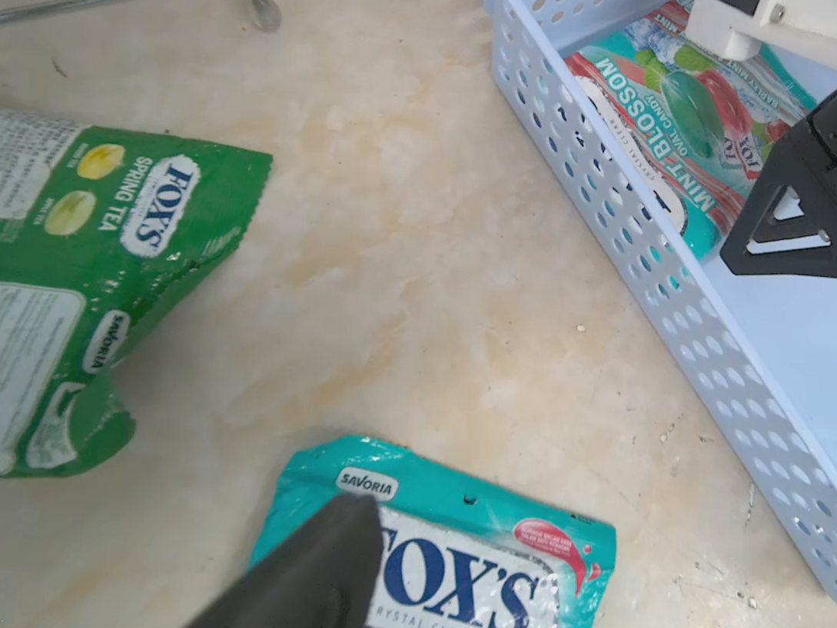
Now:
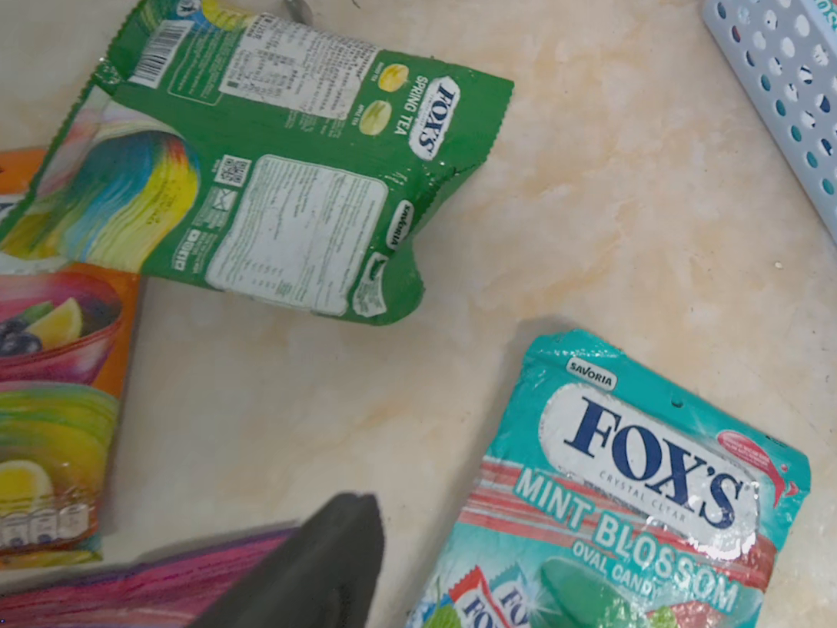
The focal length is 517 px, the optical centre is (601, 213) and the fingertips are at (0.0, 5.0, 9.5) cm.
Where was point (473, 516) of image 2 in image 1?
out of view
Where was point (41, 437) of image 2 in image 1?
out of view
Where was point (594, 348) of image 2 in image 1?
[372, 452]
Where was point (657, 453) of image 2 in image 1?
[439, 566]
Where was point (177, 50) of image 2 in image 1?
out of view
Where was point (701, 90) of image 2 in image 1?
[494, 152]
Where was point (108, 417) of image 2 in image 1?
out of view
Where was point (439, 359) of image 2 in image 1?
[170, 498]
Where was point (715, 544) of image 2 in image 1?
out of view
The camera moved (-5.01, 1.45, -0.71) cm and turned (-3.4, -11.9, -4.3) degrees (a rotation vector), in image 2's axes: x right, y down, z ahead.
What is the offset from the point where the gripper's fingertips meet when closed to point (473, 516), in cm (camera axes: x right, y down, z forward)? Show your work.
Match in image 1: out of view, so can't triangulate
Depth by eye ≈ 20.7 cm
Right of the camera ≈ -5.2 cm
Down from the camera ≈ 11.3 cm
From the fingertips = (right, down, depth) - fingertips = (-5.2, 11.3, 20.7) - (0.0, 5.0, 9.5) = (-5.2, 6.3, 11.2) cm
Between the fingers? no
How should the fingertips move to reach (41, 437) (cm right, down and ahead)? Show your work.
Match in image 1: out of view, so can't triangulate
Depth by eye ≈ 19.0 cm
Right of the camera ≈ -20.7 cm
Down from the camera ≈ 7.7 cm
From the fingertips = (right, down, depth) - fingertips = (-20.7, 7.7, 19.0) - (0.0, 5.0, 9.5) = (-20.7, 2.7, 9.5) cm
Between the fingers? no
